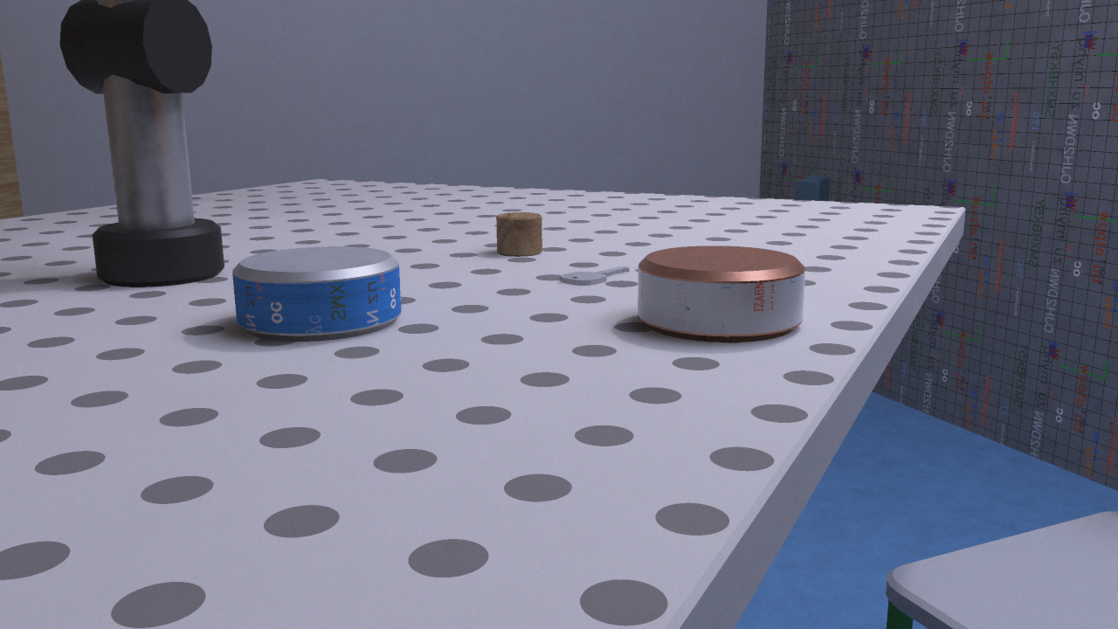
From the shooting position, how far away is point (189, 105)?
2783mm

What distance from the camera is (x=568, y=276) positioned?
60.6 centimetres

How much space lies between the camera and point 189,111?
9.144 ft

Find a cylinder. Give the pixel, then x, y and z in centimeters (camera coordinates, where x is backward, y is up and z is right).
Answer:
(519, 234), at (-69.4, 5.9, -2.9)

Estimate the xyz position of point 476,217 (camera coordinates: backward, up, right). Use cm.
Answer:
(-92.1, 9.5, -8.1)

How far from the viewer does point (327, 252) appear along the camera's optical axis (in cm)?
51.5

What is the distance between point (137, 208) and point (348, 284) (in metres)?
0.222

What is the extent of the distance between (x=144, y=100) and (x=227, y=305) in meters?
0.150

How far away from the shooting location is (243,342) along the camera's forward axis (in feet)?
1.526

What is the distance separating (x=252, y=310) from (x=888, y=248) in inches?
18.90

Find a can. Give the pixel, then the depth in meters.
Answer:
[317,293], 0.458 meters

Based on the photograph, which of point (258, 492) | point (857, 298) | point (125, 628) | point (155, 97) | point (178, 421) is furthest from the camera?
point (155, 97)

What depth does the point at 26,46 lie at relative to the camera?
258.8 cm

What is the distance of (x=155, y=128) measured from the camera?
23.40 inches

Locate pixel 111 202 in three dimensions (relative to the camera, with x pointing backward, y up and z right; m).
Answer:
(-2.753, 0.328, -1.307)

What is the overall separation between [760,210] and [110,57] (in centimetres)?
61.3

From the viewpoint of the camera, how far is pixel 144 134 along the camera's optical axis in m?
0.592

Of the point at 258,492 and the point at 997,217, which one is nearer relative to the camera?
the point at 258,492

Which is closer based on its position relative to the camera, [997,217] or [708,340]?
[708,340]
